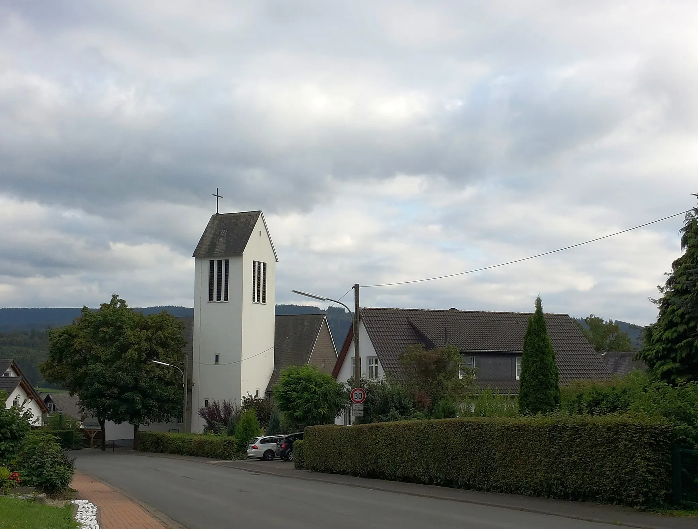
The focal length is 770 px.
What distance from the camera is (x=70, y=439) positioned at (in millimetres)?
66188

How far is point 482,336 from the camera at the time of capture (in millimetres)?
45688

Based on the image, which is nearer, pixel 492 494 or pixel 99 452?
pixel 492 494

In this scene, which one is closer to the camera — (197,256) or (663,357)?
(663,357)

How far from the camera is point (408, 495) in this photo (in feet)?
69.0

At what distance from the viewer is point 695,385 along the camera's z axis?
16922 mm

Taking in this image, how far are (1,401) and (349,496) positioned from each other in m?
9.46

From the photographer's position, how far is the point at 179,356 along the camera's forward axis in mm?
64688

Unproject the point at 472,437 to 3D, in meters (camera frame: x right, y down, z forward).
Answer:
(3.39, 4.76, 21.14)

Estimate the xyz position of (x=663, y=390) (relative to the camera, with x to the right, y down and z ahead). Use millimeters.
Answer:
(6975, 2801, 17078)

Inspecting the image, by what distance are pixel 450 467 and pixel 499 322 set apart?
26.6 m

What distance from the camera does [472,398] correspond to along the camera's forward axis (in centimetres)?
3462

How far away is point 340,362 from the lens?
46.5 m

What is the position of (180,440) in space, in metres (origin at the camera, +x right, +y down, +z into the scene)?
(-11.75, 12.29, 53.62)

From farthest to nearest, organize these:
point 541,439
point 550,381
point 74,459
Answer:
point 550,381 > point 74,459 > point 541,439

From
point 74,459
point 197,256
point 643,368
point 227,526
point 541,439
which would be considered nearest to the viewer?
point 227,526

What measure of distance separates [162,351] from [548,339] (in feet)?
129

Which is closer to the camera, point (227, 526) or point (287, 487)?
point (227, 526)

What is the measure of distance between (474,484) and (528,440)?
2.92 metres

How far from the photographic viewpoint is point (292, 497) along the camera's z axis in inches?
807

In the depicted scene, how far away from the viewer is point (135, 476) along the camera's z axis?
31.2 metres

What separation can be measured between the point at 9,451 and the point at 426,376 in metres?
20.2

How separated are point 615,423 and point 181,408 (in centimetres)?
5226
